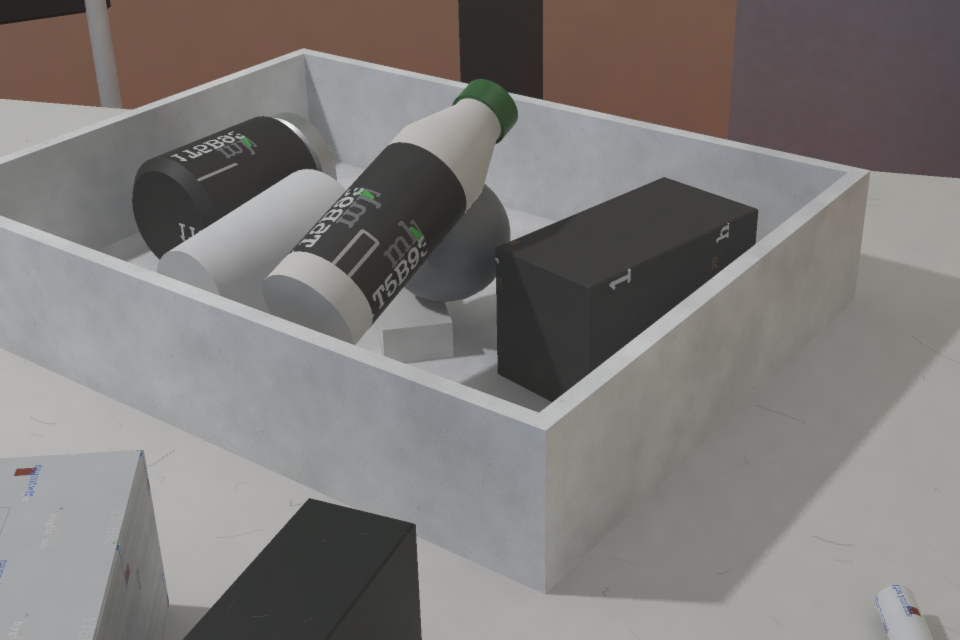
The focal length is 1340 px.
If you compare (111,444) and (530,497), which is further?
(111,444)

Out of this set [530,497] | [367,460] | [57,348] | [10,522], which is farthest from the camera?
[57,348]

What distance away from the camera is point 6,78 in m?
3.809

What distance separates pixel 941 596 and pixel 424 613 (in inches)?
7.77

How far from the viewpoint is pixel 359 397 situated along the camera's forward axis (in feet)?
1.765

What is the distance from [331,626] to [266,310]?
1.005 feet

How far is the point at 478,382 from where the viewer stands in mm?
653

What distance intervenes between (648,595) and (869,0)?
158.6 centimetres

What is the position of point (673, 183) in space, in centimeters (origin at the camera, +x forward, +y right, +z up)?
(68.9, 10.0, 7.0)

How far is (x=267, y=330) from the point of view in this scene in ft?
1.827

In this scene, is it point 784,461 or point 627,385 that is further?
point 784,461

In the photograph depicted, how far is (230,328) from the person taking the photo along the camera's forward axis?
22.52 inches

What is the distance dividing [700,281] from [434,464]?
0.615ft

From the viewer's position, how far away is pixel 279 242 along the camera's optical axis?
67.6cm

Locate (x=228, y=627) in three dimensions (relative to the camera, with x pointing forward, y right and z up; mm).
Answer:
(398, -75, -91)

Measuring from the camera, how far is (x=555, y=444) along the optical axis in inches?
19.34

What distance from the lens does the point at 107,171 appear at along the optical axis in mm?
788
